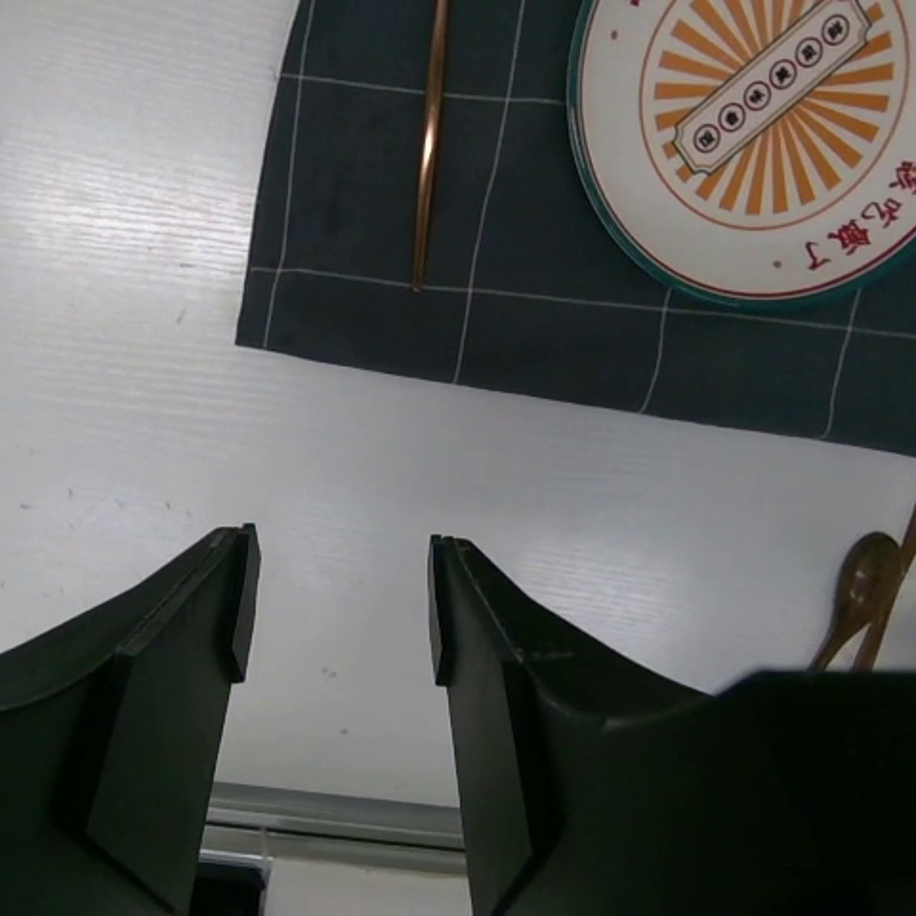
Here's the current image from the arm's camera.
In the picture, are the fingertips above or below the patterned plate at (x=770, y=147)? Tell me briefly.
The fingertips appear below the patterned plate at (x=770, y=147) in the picture.
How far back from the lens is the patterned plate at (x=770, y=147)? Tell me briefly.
Estimated at 13.8 inches.
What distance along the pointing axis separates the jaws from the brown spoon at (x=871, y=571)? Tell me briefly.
Around 5.3 inches forward.
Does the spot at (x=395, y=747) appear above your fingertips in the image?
No.
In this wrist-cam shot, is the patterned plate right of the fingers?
yes
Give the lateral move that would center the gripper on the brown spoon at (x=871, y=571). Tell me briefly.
For the brown spoon at (x=871, y=571): 11.1 inches right.
